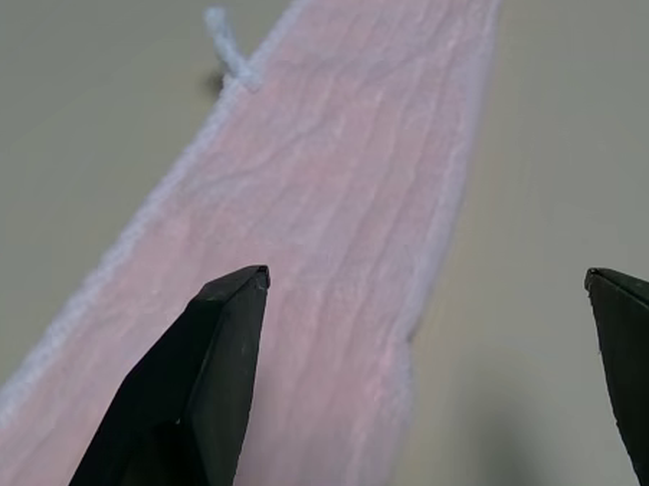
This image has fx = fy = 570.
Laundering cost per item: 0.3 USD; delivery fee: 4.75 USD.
<question>The point at x=213, y=368 or the towel at x=346, y=164, farther from camera?</question>
<answer>towel at x=346, y=164</answer>
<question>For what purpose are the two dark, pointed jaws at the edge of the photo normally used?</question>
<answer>Gripping and picking up objects.</answer>
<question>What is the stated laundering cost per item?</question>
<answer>0.3 USD</answer>
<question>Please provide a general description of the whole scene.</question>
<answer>A long strip of fabric with pale edges lies across a plain, light-coloured surface, with a small pale loop or tab protruding from one side. Two dark gripper jaws are visible in the foreground, one in front of the fabric and the other at the right edge of the photo. The image is somewhat blurry.</answer>
<question>How far are the point at x=370, y=340 and the point at x=2, y=373 from each other (centimetres)? Just the number.</question>
<answer>13.0</answer>
<question>What depth would a depth sensor at the camera report for the point at x=2, y=373 (centimetres)? Just the number.</question>
<answer>21.0</answer>
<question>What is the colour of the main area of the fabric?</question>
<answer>The main area of the fabric is pink.</answer>
